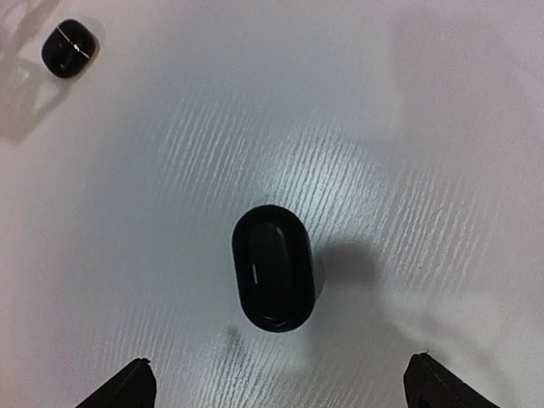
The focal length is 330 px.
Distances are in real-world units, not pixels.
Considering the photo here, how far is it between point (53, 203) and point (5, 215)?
6.9 centimetres

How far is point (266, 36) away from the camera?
0.20m

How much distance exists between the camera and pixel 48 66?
0.21 m

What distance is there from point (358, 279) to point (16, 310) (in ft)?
0.90

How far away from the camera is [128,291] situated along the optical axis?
195 millimetres

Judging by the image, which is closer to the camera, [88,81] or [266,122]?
[266,122]

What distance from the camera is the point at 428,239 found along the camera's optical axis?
17.0 cm

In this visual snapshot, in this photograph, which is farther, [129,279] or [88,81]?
[88,81]

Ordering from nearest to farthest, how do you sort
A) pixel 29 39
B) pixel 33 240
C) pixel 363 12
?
pixel 363 12, pixel 33 240, pixel 29 39

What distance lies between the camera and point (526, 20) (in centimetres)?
16.9

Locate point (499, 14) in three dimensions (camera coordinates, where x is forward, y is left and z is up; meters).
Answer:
(0.173, -0.165, 0.139)

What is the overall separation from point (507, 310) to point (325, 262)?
12.0cm

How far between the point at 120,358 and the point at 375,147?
0.21 metres

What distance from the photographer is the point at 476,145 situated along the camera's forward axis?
0.557 feet

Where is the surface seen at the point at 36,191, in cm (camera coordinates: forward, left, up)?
(21.7, 18.9, 1.1)

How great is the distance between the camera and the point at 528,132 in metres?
0.16

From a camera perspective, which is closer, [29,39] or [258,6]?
[258,6]

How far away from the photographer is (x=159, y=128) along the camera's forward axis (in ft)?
0.66

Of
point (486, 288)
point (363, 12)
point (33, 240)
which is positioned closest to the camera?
point (486, 288)

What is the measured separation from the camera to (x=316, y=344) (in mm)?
174

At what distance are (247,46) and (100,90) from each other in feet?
0.38

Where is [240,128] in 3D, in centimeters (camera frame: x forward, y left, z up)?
(19.3, 1.9, 4.5)

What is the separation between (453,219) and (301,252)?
91 mm
